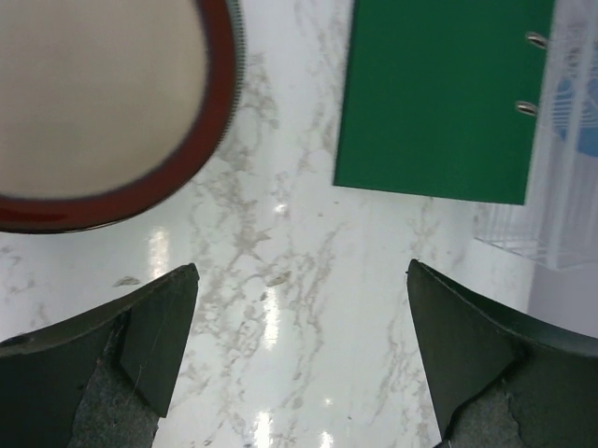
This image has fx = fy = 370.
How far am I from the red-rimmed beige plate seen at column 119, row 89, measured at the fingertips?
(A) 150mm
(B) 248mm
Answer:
(A) 150mm
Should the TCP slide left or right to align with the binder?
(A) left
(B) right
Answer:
(B) right
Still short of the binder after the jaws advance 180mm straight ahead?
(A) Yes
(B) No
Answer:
(A) Yes
